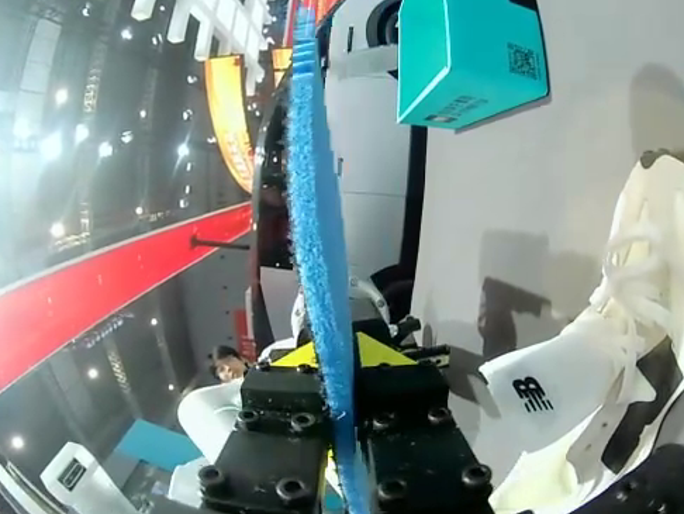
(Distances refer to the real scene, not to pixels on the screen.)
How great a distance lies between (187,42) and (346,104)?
479.5 cm

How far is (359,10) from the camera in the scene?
212.1 centimetres

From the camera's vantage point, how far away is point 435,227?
0.78 m

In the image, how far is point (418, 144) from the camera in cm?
249.0

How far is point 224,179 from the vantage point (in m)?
5.74

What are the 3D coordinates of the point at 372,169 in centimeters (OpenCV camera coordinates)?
(26.5, -76.2, 252.9)

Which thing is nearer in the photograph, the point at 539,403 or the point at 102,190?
the point at 539,403

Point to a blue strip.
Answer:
(317, 213)

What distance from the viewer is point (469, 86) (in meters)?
0.30

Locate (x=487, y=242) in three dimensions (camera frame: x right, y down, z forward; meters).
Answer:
(0.250, -0.020, 0.471)

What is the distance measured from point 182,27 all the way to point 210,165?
3.10m

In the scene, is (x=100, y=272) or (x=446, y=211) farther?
(x=100, y=272)

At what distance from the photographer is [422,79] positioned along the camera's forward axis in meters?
0.58

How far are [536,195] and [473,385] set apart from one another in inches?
13.63

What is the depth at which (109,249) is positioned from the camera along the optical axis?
152.05 inches

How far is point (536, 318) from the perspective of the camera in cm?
31.1

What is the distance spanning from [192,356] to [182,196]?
11.682 feet

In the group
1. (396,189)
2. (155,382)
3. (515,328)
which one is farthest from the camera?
(155,382)
